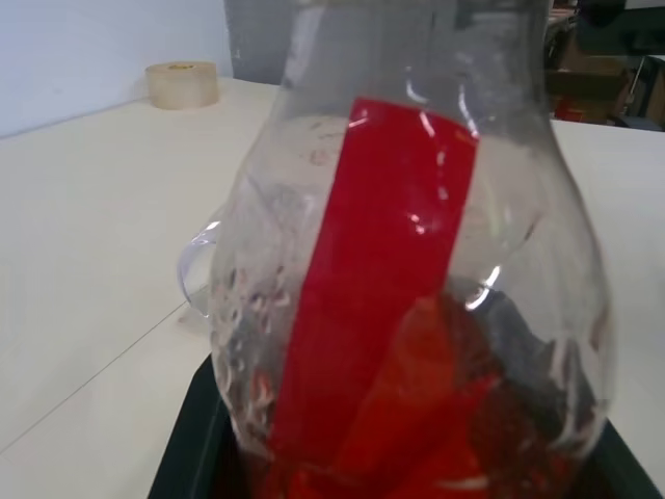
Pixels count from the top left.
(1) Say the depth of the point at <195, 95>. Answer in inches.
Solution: Roughly 24.4 inches
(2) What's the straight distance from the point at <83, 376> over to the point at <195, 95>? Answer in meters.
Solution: Roughly 0.521 meters
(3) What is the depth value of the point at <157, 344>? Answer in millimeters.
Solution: Roughly 219 millimeters
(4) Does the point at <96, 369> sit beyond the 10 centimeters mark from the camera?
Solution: Yes
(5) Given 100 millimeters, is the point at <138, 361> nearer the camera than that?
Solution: No
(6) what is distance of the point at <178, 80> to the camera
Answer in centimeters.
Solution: Roughly 59.9 centimeters
